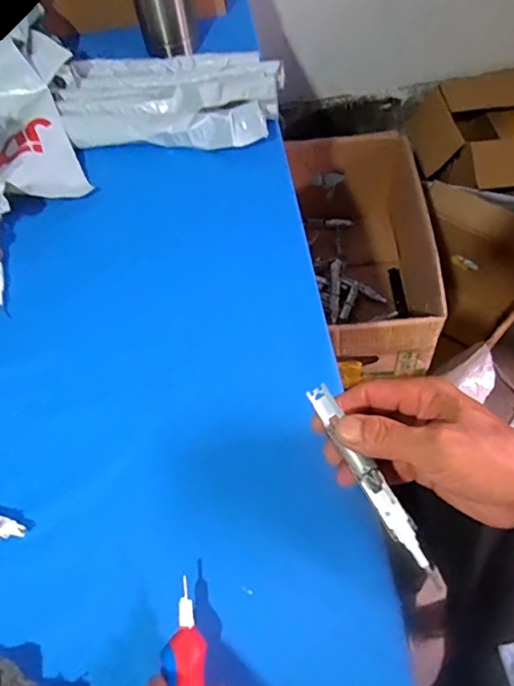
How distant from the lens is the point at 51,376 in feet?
1.483

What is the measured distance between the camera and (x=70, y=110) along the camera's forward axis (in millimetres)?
597

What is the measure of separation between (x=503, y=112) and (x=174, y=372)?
104.9 centimetres

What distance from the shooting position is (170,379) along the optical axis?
0.460 m

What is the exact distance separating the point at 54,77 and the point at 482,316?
100.3 cm

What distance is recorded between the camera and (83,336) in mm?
477

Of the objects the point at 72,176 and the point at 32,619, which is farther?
the point at 72,176

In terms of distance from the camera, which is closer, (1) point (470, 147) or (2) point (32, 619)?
(2) point (32, 619)

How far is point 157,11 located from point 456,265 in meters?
0.807

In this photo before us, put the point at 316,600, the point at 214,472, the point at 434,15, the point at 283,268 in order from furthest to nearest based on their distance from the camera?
the point at 434,15
the point at 283,268
the point at 214,472
the point at 316,600

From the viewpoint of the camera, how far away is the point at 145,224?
544 mm

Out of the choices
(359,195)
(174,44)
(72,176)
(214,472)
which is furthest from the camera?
(359,195)

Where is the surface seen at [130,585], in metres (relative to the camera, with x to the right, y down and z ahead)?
(-0.092, 0.177, 0.361)

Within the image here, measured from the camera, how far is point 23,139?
0.556 m

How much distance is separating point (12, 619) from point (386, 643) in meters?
0.262

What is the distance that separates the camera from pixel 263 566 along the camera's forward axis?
14.26 inches

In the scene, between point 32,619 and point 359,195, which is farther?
point 359,195

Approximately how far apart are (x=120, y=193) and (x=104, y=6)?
351 mm

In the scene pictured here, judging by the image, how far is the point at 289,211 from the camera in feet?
1.744

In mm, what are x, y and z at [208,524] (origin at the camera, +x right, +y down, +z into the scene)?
(-38, 141, 382)

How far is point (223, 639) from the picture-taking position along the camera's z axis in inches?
13.14

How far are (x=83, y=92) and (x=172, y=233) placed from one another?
25.0 cm

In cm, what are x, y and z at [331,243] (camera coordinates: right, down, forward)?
(15.7, -21.1, 104.2)
